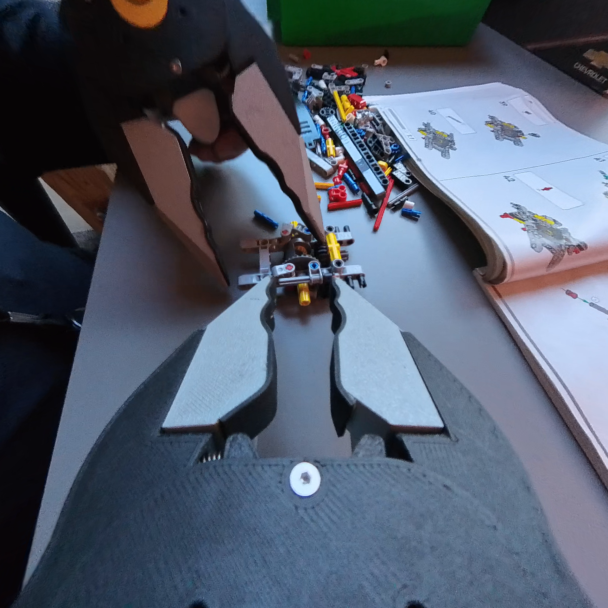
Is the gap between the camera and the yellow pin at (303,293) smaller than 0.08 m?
Nope.
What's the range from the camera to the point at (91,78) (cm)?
12.5 cm.
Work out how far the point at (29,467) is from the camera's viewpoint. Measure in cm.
16.1 cm.
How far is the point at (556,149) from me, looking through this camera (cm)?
24.8 cm.
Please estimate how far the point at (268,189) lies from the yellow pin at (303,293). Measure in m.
0.122 m.
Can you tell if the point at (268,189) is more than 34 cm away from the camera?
Nope.
